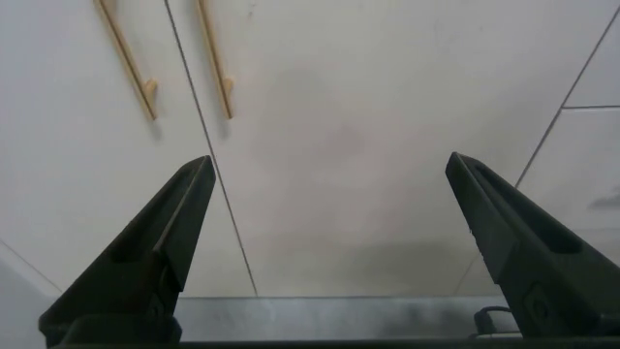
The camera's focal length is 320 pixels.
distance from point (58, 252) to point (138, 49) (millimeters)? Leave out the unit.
409
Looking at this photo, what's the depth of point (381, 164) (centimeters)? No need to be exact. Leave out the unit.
36
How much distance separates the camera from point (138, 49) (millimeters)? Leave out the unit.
267
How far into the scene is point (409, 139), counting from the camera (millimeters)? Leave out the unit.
335
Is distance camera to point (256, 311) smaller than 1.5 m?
Yes.
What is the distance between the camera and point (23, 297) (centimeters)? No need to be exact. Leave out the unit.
59
